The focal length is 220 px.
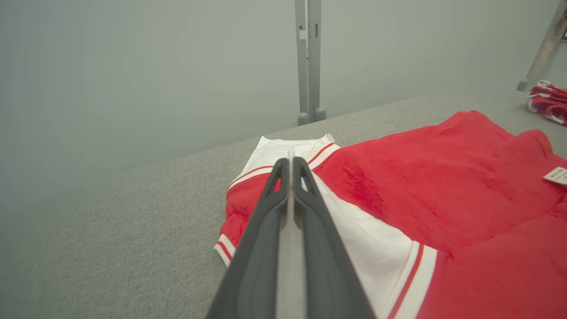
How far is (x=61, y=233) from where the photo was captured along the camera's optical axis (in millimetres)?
235

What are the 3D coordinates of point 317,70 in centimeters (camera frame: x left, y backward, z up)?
(-11.0, -67.9, 26.0)

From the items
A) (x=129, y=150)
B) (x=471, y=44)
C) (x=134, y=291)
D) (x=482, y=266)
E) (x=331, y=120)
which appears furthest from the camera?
(x=471, y=44)

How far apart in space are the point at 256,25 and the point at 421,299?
2.003 feet

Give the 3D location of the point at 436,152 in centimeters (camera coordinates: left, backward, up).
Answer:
(-19.6, -27.1, 0.1)

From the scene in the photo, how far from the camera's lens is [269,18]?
1.807ft

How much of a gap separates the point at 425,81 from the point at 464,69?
0.689 feet

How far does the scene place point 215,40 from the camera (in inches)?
20.98

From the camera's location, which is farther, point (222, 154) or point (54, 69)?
point (54, 69)

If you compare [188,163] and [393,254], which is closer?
[393,254]

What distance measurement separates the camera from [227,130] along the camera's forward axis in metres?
0.665

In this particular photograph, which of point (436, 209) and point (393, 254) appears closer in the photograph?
point (393, 254)

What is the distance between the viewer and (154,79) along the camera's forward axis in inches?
20.79

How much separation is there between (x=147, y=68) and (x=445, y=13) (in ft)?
3.119

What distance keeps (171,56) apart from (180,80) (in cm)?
6.1

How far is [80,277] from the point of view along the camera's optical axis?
0.188 meters

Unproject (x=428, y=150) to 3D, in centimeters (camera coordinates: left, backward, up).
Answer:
(-18.6, -27.4, 0.3)

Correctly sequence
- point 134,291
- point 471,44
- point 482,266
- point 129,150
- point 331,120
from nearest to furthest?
point 482,266 → point 134,291 → point 331,120 → point 129,150 → point 471,44

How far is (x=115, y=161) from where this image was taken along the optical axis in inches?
23.28

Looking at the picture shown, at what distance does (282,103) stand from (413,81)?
535mm

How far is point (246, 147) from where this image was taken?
35.4 cm

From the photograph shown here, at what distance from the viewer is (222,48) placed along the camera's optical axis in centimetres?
54.7

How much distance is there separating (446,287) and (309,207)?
146mm
